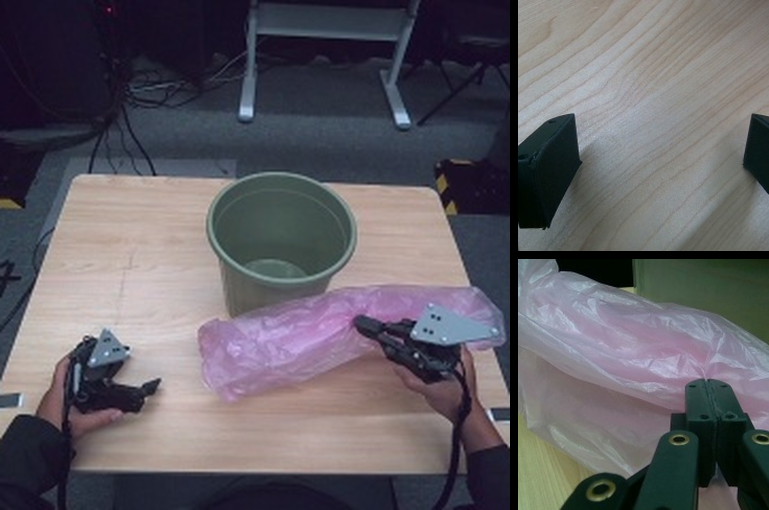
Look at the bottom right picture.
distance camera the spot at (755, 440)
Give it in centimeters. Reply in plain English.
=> Along the camera's viewing axis, the spot at (755, 440) is 6.5 cm out.
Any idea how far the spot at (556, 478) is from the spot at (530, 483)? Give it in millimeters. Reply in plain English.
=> A string stretched from the spot at (556, 478) to the spot at (530, 483) would measure 19 mm.
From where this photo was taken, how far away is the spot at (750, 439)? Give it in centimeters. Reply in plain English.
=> From where the picture was taken, the spot at (750, 439) is about 6.6 cm away.
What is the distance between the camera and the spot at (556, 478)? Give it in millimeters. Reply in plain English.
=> The spot at (556, 478) sits 218 mm from the camera.
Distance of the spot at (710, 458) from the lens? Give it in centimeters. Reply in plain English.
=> The spot at (710, 458) appears at a camera distance of 7.9 cm.
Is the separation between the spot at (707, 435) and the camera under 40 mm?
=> no
